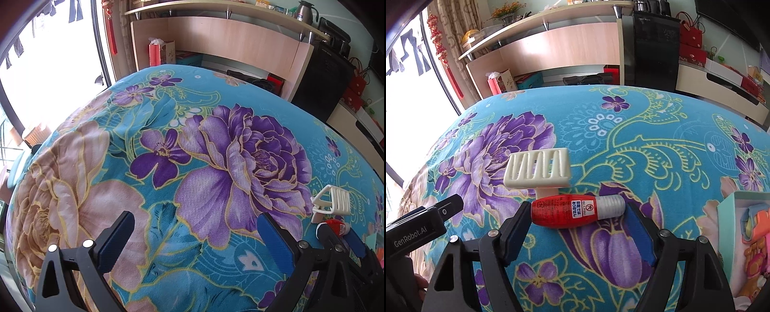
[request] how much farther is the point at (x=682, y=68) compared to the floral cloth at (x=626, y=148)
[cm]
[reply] 53.2 cm
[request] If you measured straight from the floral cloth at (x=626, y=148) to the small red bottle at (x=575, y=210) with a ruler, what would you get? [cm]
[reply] 9.1 cm
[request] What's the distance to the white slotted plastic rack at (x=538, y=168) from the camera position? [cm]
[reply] 10.4 cm
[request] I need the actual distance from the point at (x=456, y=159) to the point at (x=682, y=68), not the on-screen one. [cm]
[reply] 130.3 cm
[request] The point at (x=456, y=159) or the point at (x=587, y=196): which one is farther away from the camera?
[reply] The point at (x=456, y=159)
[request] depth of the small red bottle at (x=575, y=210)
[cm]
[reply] 10.6 cm
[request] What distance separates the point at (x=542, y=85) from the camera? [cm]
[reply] 144.5 cm
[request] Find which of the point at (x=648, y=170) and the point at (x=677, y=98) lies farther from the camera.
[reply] The point at (x=677, y=98)
